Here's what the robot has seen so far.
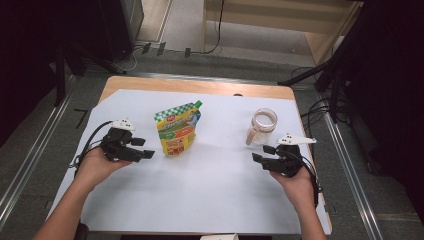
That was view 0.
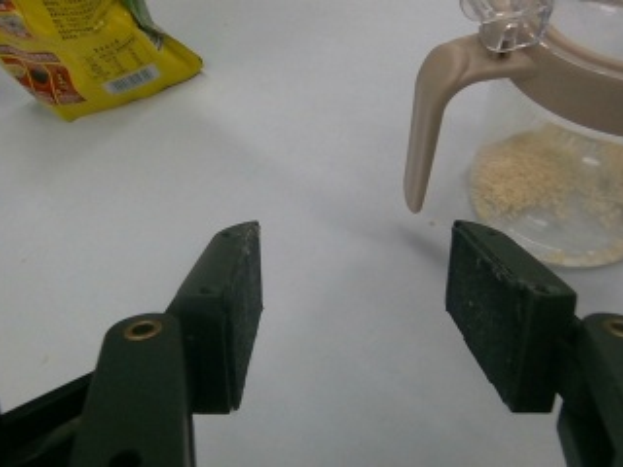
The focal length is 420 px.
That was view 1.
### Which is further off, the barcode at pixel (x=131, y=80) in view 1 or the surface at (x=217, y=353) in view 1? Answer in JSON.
{"result": "barcode at pixel (x=131, y=80) in view 1"}

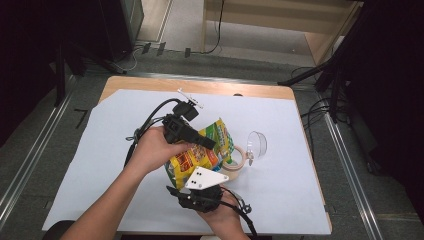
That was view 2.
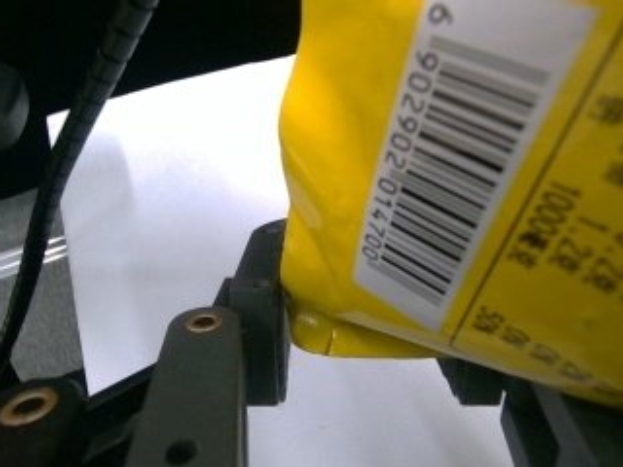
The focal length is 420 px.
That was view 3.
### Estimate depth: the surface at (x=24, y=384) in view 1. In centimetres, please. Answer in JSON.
{"result_cm": 18.7}

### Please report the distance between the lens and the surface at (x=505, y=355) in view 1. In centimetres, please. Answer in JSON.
{"result_cm": 7.7}

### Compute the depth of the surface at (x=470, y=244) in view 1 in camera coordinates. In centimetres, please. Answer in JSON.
{"result_cm": 9.1}

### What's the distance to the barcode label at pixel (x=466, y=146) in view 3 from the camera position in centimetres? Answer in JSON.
{"result_cm": 4.9}

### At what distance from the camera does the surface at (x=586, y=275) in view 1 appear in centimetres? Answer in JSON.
{"result_cm": 16.9}

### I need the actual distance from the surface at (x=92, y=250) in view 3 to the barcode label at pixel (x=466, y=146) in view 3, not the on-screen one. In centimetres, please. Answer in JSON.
{"result_cm": 25.3}

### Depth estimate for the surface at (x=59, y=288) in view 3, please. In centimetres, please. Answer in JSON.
{"result_cm": 104.5}

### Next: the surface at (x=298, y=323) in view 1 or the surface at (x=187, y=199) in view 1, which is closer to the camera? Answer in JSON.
{"result": "surface at (x=298, y=323) in view 1"}

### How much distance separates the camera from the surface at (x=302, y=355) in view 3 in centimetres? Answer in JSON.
{"result_cm": 20.1}

